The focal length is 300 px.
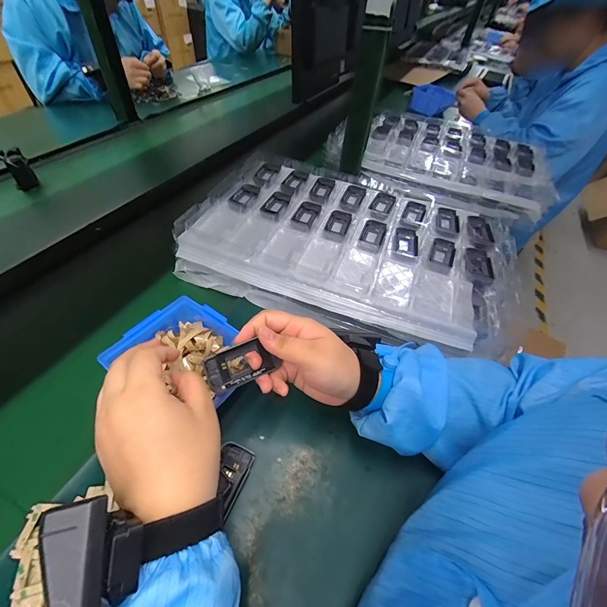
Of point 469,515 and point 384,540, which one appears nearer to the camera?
point 469,515

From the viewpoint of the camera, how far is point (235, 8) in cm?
153.6

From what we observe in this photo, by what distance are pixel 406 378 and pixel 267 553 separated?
21.2 centimetres

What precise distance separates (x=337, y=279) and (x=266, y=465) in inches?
9.77

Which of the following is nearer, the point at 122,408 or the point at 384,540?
the point at 122,408

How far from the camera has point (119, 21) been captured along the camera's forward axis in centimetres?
106.8

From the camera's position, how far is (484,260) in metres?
0.48

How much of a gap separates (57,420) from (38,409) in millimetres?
24

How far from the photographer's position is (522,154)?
74.8 cm

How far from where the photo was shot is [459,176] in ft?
2.19

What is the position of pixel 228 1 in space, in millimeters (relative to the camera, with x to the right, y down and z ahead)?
(-382, -1537, 1537)

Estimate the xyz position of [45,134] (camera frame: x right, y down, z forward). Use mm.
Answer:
(-886, -581, 1036)

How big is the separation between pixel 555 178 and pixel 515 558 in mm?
1001

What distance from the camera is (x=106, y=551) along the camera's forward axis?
0.17 m

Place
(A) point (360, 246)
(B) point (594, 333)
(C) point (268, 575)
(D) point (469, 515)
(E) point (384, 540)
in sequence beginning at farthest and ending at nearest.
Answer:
(B) point (594, 333), (A) point (360, 246), (E) point (384, 540), (C) point (268, 575), (D) point (469, 515)

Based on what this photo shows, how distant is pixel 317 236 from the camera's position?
491 millimetres

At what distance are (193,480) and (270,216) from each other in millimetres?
405

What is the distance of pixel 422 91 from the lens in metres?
1.12

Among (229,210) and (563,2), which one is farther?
(563,2)

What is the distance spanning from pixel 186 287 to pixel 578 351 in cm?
167.7

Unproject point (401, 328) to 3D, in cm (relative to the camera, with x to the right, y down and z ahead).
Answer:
(13.1, 3.3, 40.4)

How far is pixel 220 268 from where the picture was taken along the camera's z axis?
450mm

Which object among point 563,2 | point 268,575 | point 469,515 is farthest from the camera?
point 563,2
